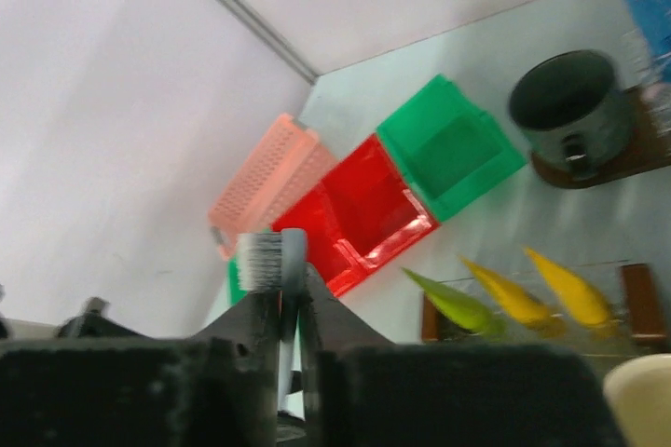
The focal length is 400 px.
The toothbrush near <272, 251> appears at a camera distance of 0.109 meters.
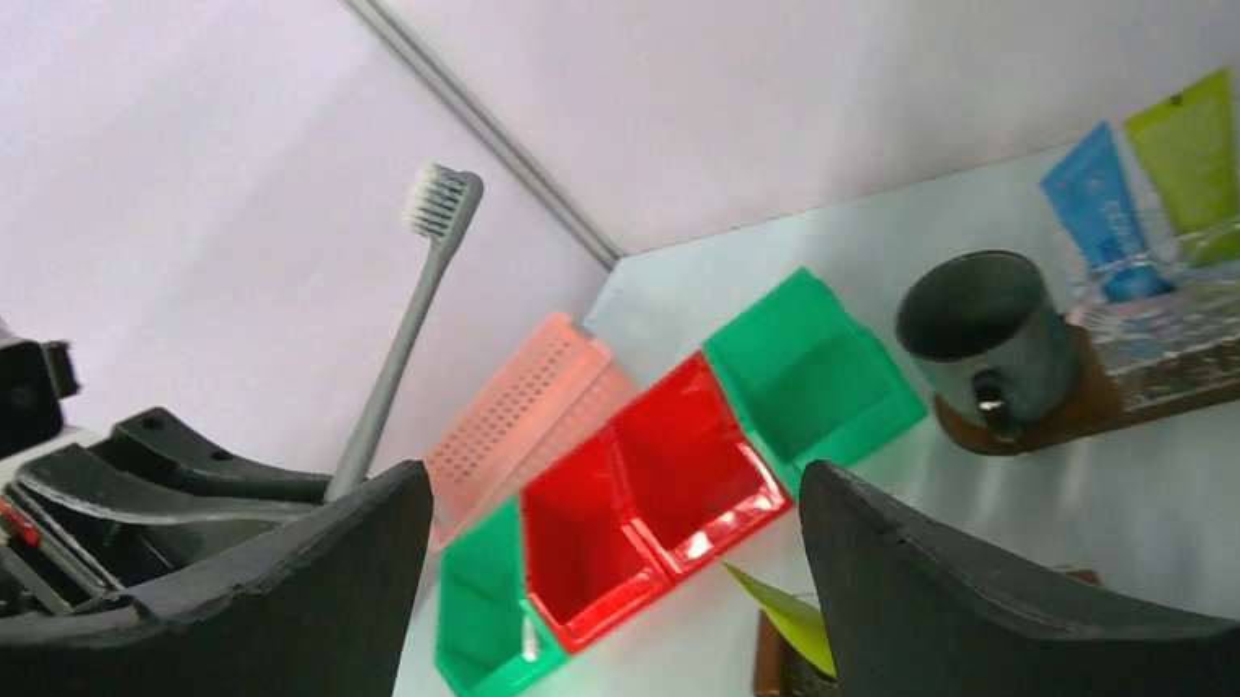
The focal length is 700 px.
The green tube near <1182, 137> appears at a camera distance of 0.352 meters.
